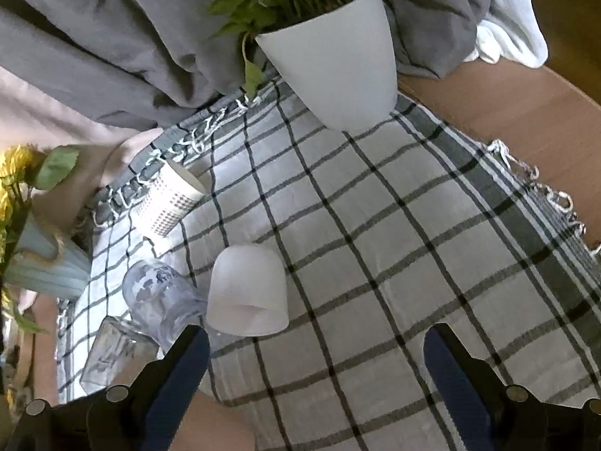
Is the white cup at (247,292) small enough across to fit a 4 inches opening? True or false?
True.
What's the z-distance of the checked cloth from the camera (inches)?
10.9 inches from the camera.
